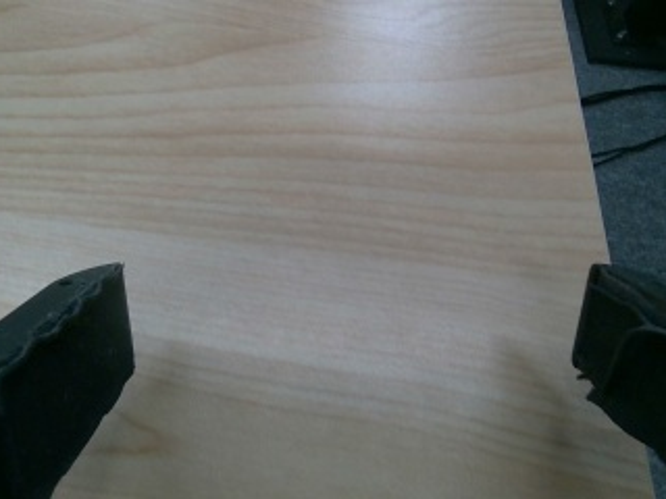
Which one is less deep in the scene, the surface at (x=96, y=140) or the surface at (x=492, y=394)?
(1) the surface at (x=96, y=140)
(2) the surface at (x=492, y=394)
2
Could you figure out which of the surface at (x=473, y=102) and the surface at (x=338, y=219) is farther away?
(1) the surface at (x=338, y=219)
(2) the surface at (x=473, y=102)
2
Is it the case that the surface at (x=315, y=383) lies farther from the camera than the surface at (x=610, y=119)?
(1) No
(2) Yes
1
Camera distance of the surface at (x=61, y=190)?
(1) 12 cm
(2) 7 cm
1
